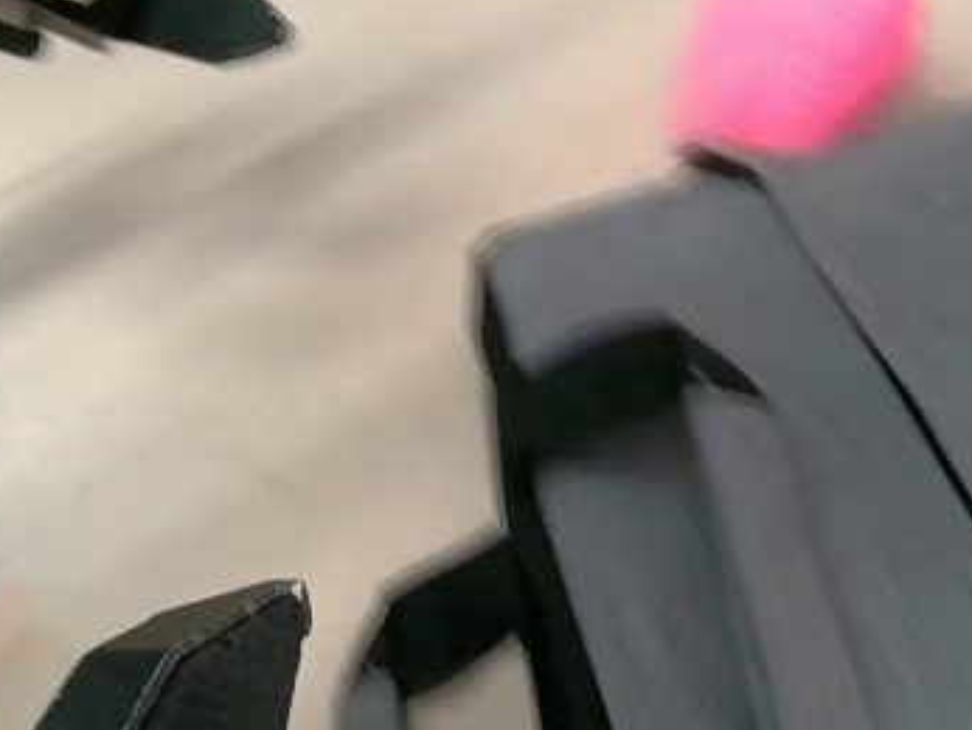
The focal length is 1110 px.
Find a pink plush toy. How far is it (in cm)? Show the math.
Position in the image: (796, 43)
Opposite edges: (684, 40), (922, 40)
Span in pixels = 922 - 684 = 238 px
True span: about 8.0 cm
Depth = focal length * true span / span in pixels = 1110 * 8.0 / 238 = 37.3 cm
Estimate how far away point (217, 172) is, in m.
0.46
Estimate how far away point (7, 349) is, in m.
0.40
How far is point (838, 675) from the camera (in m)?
0.18
